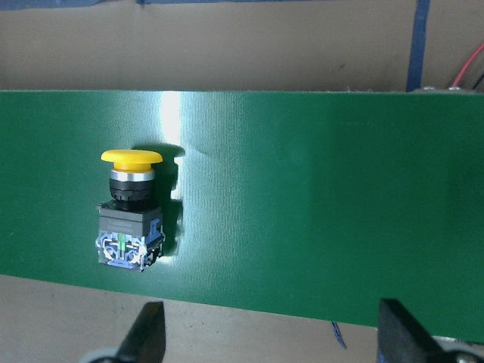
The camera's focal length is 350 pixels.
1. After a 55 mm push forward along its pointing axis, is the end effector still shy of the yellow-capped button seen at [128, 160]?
Yep
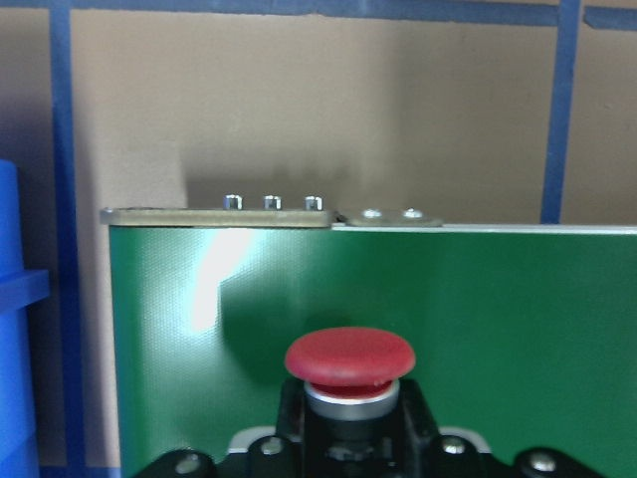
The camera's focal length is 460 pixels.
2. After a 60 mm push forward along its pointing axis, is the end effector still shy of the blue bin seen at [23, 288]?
Nope
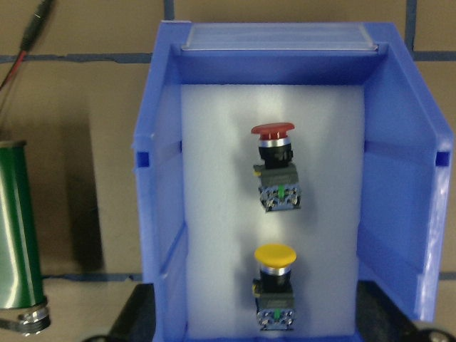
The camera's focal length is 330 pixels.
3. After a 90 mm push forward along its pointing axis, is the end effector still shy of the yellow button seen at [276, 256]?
Yep
